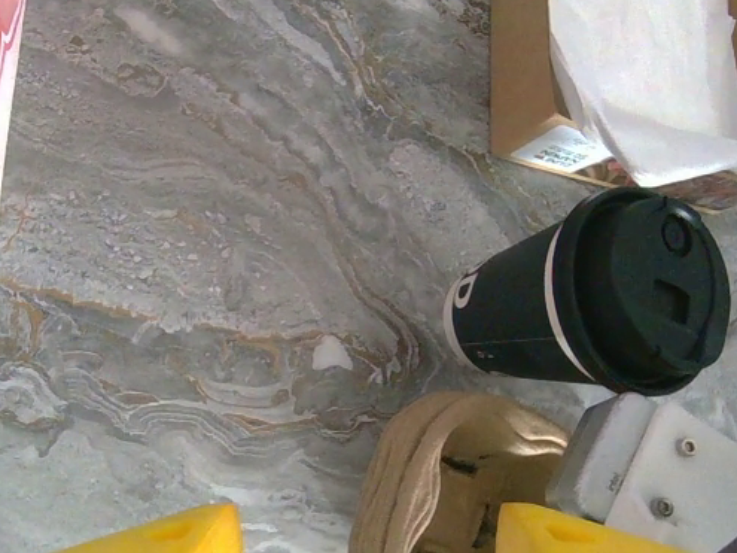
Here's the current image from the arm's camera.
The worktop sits 27.0 cm from the camera.
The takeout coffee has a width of 11.0 cm.
